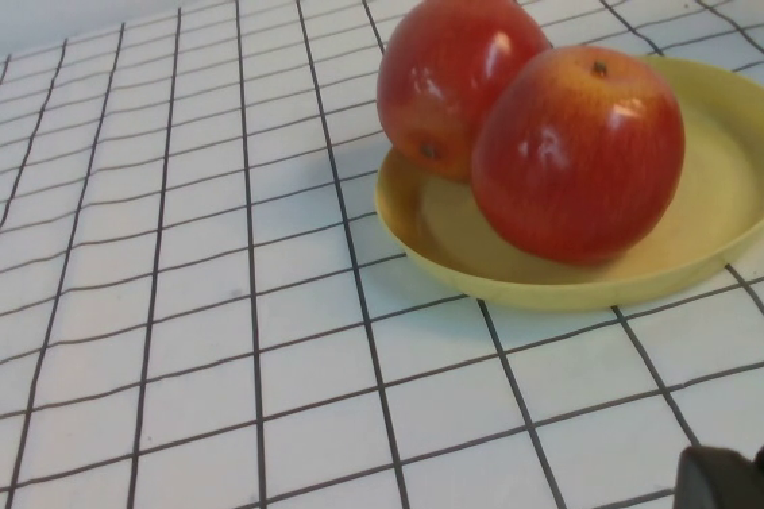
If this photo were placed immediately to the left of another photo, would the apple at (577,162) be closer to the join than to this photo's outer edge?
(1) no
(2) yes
(2)
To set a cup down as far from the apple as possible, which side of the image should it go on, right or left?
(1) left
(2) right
(1)
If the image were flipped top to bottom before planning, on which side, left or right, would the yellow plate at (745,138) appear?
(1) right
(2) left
(1)
